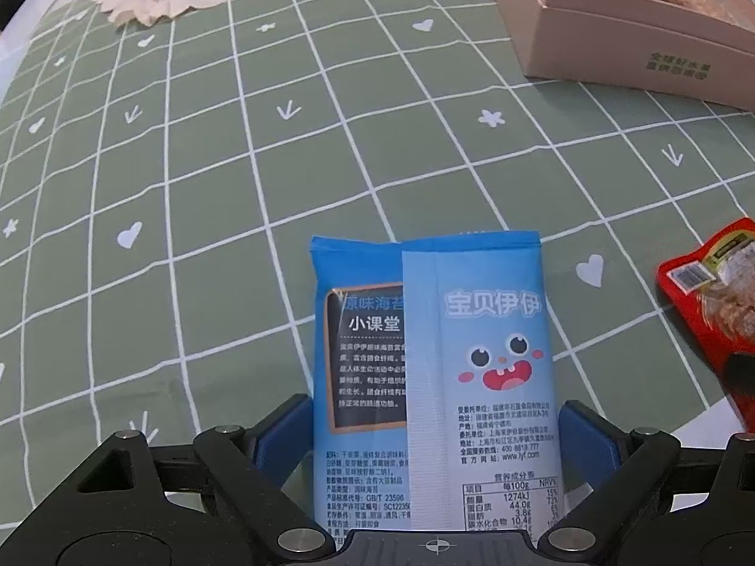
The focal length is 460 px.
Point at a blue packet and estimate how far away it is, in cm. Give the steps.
Pixel: (432, 335)
Edges: (314, 391), (552, 385)
Span in the image = √((552 − 314)² + (391 − 385)²) = 238 px
Actual span ≈ 7.6 cm
Depth = focal length × actual span ÷ span in the image = 460 × 7.6 ÷ 238 = 14.7 cm
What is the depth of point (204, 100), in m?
0.225
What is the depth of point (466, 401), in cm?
13.8
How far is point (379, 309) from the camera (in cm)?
15.0
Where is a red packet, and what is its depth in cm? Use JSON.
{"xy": [735, 291], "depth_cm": 17.2}
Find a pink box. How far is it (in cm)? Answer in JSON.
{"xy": [569, 30], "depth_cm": 21.3}
